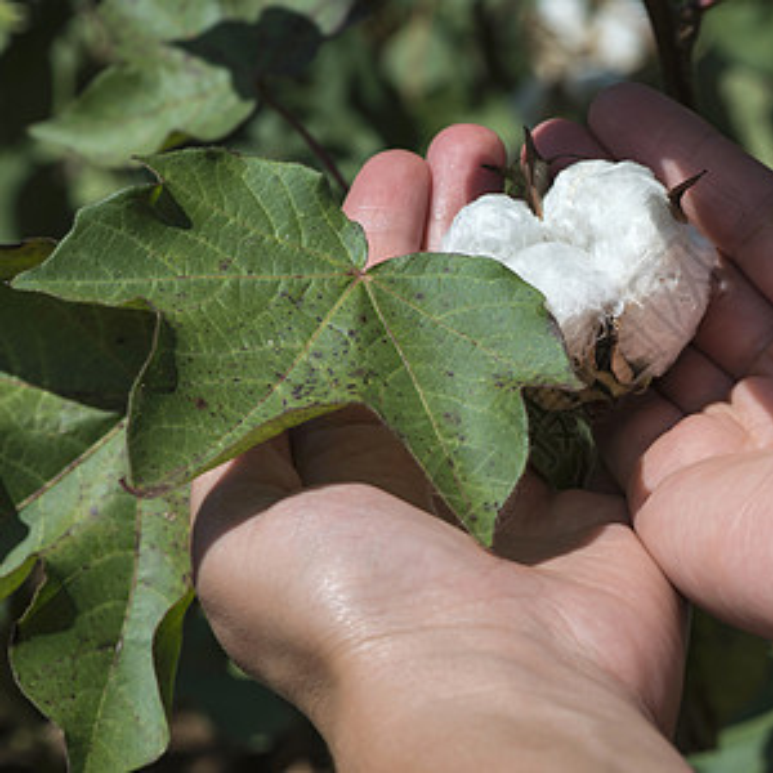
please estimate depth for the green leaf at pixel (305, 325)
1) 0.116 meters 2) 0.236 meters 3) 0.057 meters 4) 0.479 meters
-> 4
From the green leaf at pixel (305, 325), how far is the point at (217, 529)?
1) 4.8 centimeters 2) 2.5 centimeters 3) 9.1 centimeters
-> 1
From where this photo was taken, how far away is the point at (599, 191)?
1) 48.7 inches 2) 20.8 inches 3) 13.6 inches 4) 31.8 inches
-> 2
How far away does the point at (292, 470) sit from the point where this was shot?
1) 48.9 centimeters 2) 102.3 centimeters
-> 1
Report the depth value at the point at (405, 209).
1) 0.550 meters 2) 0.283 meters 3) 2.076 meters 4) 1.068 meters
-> 1
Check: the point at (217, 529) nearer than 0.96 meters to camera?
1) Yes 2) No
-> 1
